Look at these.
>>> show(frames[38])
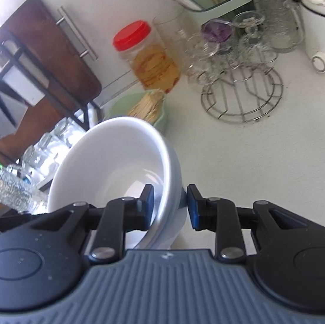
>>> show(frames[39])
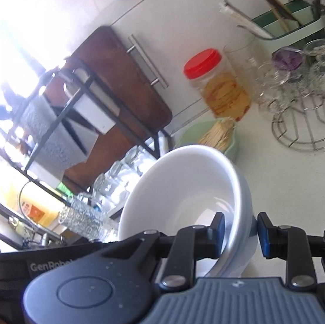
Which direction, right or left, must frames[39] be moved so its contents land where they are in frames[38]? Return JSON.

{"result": "left"}

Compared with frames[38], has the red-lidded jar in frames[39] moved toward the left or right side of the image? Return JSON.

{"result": "right"}

